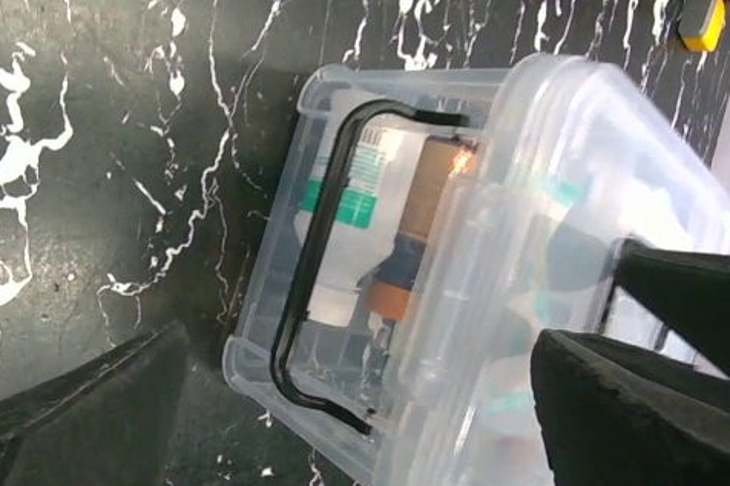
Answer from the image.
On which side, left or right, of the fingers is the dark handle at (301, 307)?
left
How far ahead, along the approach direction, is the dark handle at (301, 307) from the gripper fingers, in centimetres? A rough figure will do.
4 centimetres
